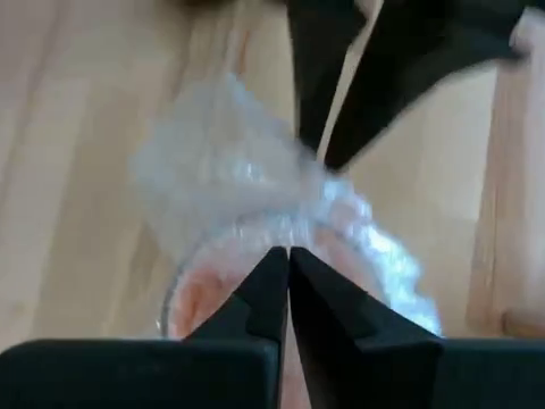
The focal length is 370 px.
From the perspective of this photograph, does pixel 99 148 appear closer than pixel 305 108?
No

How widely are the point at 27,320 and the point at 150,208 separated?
0.340 feet

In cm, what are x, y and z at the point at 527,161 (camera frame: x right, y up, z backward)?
(16.2, 2.7, -23.6)

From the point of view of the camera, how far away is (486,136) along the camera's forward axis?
0.780 ft

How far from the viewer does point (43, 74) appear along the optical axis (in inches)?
9.45

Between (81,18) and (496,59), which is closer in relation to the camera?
(496,59)

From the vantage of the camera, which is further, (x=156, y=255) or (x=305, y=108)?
(x=156, y=255)

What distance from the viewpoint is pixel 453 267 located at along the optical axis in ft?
0.753

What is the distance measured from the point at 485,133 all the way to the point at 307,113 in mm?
167

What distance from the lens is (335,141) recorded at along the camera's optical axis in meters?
0.143

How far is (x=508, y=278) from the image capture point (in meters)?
0.229

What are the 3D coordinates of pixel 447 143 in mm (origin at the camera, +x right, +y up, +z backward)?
(112, 39, -237)

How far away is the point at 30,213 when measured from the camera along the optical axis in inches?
9.08

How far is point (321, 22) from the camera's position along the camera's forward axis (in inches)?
4.07

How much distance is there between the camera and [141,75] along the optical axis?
241mm

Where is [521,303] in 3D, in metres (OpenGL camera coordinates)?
(0.153, -0.061, -0.227)

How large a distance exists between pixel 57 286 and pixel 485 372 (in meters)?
0.249

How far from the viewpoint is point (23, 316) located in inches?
8.83

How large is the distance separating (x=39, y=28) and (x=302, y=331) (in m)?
0.272

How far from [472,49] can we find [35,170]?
24.7 cm

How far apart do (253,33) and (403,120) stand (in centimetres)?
11.4
